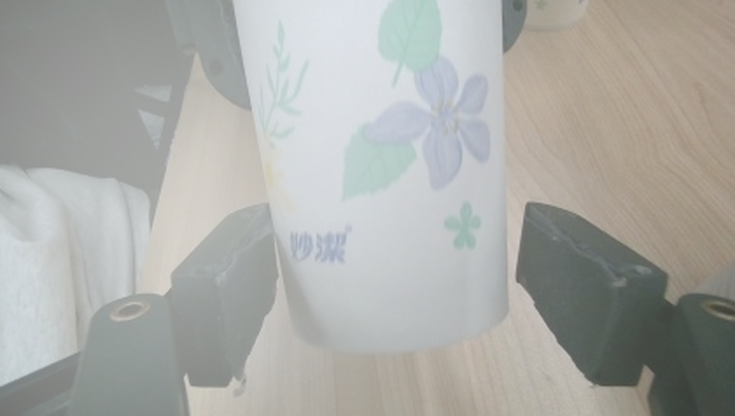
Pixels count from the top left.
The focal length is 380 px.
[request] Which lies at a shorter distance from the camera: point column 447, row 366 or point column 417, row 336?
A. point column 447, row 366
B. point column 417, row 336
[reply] B.
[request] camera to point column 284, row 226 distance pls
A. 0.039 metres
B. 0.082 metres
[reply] B.
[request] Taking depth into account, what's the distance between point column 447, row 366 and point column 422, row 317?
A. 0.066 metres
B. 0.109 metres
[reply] B.
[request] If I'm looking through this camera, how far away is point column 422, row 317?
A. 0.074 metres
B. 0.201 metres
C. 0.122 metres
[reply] A.
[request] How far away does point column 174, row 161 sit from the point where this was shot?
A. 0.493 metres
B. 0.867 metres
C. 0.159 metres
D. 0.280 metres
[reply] D.
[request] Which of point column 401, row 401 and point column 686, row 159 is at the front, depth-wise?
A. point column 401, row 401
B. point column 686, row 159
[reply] A.
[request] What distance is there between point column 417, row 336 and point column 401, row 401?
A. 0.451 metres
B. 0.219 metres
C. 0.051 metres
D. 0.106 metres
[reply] D.
